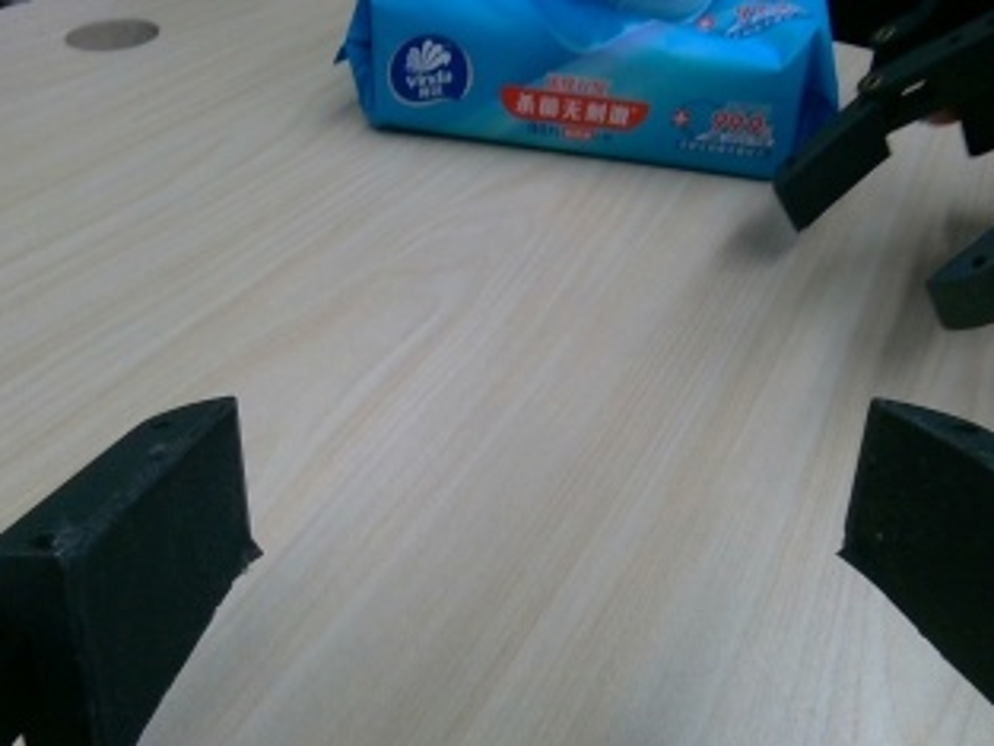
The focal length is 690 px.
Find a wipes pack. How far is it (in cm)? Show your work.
Location: (592, 74)
Edge pixels: (357, 90), (836, 90)
Size in pixels = 836 − 357 = 479 px
Physical size ≈ 20.0 cm
Depth = focal length × physical size ÷ size in pixels = 690 × 20.0 ÷ 479 = 28.8 cm
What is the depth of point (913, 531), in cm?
8.7
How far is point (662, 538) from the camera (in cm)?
17.5
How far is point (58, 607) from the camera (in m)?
0.06
